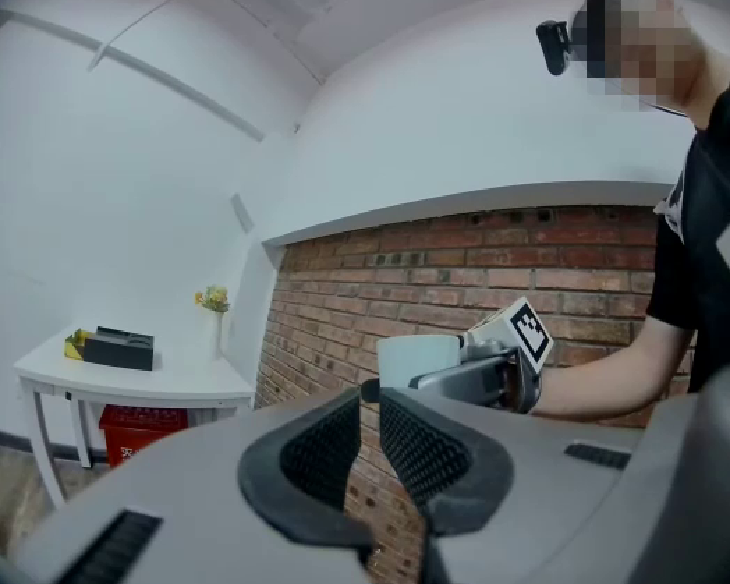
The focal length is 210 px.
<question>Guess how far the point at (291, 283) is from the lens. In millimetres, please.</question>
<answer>About 1032 mm.</answer>
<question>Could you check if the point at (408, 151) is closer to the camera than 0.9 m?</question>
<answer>Yes.</answer>
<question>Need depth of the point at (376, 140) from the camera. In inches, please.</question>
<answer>That's 27.4 in.</answer>
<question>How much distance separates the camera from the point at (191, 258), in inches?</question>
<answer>Estimated at 36.5 in.</answer>
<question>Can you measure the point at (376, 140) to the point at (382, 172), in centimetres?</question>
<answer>Just about 19.4 cm.</answer>
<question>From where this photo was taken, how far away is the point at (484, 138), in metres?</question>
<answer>I'd estimate 0.442 m.</answer>
